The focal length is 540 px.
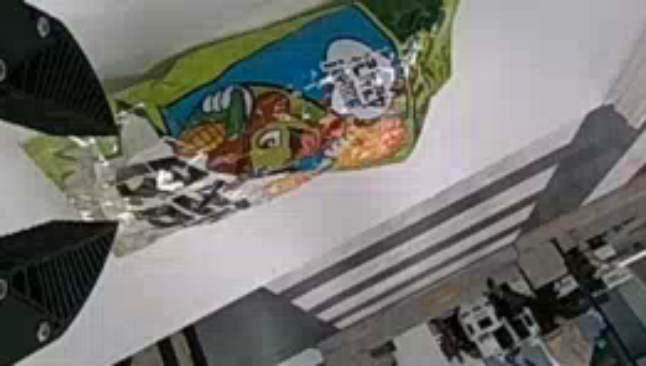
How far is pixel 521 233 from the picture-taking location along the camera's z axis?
6112 mm

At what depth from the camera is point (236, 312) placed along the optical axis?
145.21 inches

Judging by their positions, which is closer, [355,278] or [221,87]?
[221,87]

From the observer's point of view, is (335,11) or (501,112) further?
(501,112)

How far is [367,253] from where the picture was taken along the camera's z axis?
3.887 metres

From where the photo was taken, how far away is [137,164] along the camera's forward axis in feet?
0.887

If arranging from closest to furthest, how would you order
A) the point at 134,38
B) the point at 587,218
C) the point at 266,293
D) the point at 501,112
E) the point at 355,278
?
the point at 134,38, the point at 501,112, the point at 266,293, the point at 355,278, the point at 587,218

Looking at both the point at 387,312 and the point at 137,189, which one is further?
the point at 387,312

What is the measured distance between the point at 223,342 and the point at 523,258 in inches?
152.55

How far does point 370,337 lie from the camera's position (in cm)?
691.4

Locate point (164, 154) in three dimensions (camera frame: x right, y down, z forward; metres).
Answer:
(-0.081, -0.015, 0.269)

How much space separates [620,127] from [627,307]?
38.541 ft

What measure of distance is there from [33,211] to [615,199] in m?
6.904

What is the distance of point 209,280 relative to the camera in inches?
22.32

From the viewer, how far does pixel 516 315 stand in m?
8.785

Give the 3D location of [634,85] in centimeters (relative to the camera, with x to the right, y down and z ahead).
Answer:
(32.9, -10.4, 59.3)

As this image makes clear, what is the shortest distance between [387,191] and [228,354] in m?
4.582

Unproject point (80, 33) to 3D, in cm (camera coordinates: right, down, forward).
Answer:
(-10.9, -6.8, 23.3)

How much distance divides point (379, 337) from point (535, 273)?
2075 millimetres

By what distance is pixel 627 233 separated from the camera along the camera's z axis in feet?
30.893

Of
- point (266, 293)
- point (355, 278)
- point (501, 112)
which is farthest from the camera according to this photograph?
point (355, 278)

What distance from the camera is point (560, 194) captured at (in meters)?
5.152

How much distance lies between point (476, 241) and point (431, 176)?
16.179 feet
